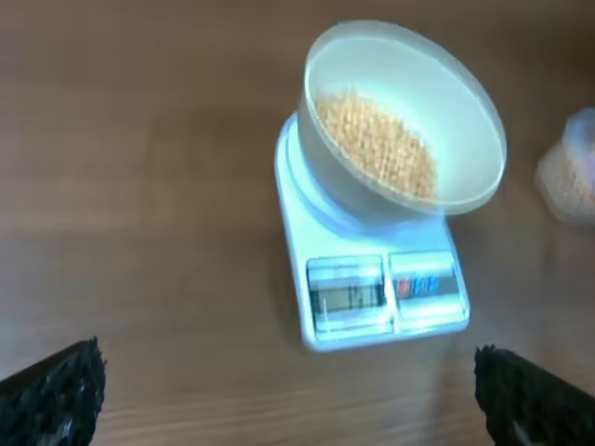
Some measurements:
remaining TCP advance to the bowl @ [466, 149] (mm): 264
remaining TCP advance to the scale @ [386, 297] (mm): 189
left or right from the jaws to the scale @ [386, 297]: right
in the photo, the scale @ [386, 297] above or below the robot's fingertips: above
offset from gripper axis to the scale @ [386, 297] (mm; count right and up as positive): 67, -120
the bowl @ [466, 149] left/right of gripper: right
